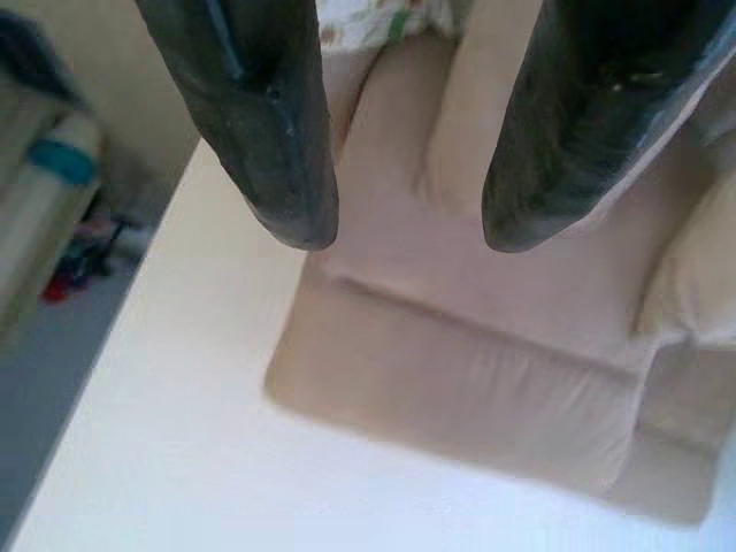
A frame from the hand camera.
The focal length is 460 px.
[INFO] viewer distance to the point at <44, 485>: 934 mm.
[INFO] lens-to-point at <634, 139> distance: 65 mm.
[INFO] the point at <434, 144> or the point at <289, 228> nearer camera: The point at <289, 228>.
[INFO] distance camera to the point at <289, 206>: 76 mm.
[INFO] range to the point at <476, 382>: 678 mm.
